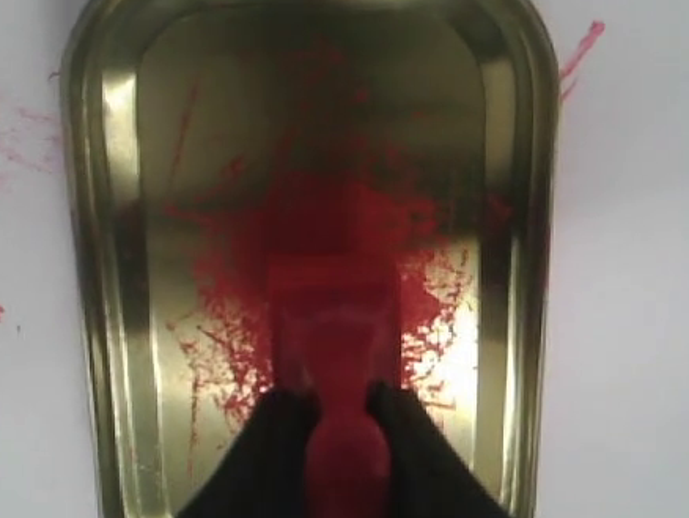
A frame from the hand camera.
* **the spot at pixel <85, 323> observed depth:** 15.1 cm.
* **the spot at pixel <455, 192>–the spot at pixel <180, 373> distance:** 6.5 cm.
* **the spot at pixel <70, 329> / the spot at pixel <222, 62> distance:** 6.1 cm.
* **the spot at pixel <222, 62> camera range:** 13.8 cm.
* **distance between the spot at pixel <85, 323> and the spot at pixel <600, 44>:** 11.0 cm.
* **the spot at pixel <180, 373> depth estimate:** 15.6 cm.
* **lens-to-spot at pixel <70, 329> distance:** 15.3 cm.
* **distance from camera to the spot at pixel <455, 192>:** 14.7 cm.
